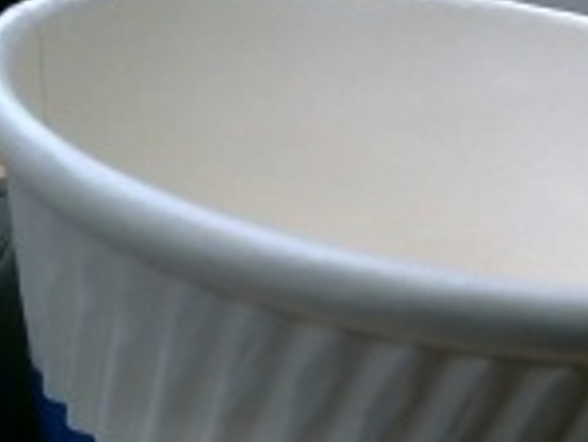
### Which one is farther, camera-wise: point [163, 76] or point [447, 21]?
Between point [163, 76] and point [447, 21], the more distant from the lens is point [447, 21].

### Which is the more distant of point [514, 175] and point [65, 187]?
Between point [514, 175] and point [65, 187], the more distant from the lens is point [514, 175].

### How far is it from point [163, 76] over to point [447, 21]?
The actual distance between point [163, 76] and point [447, 21] is close to 0.045 m.

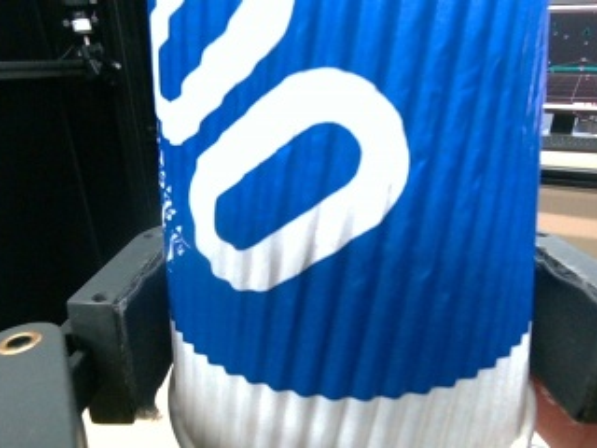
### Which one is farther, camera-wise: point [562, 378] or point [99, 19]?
Between point [562, 378] and point [99, 19], the more distant from the lens is point [99, 19].

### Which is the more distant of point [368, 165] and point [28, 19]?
Between point [368, 165] and point [28, 19], the more distant from the lens is point [28, 19].

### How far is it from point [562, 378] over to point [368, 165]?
The actual distance between point [562, 378] and point [368, 165] is close to 0.057 m.

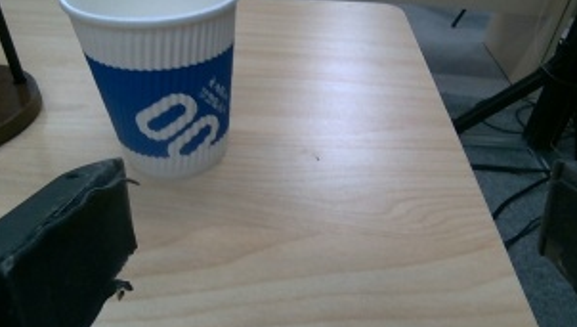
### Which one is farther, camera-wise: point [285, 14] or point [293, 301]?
Between point [285, 14] and point [293, 301], the more distant from the lens is point [285, 14].

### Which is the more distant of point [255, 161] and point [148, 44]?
Between point [255, 161] and point [148, 44], the more distant from the lens is point [255, 161].

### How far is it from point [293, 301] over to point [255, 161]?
The actual distance between point [293, 301] and point [255, 161] is close to 0.092 m.

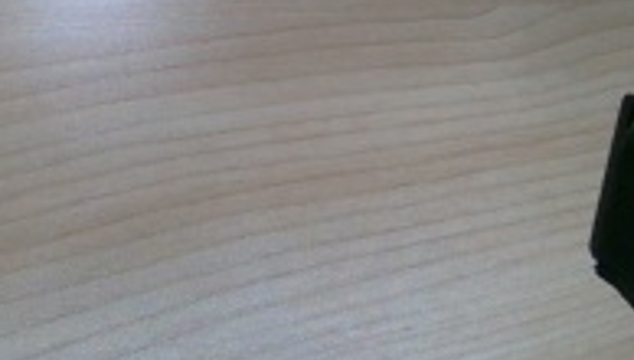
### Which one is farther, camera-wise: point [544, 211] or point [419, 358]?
Between point [544, 211] and point [419, 358], the more distant from the lens is point [544, 211].

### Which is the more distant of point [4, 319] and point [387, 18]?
Between point [4, 319] and point [387, 18], the more distant from the lens is point [387, 18].

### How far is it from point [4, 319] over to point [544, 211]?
The actual distance between point [4, 319] and point [544, 211] is close to 0.124 m.

